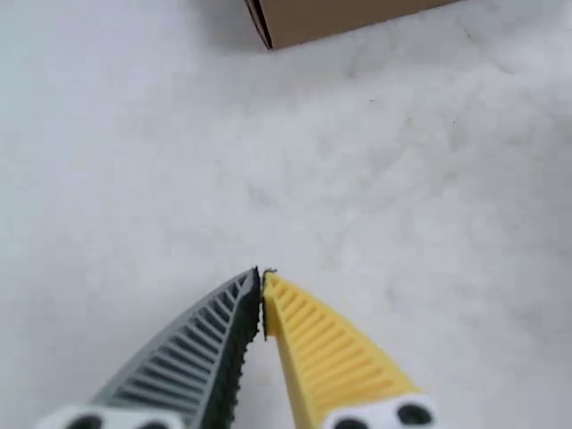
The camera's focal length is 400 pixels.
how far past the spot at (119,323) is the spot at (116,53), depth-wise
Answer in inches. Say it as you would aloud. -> Two inches.
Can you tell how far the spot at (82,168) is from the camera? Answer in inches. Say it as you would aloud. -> Eight inches.
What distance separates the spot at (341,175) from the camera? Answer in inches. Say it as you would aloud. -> Seven inches.
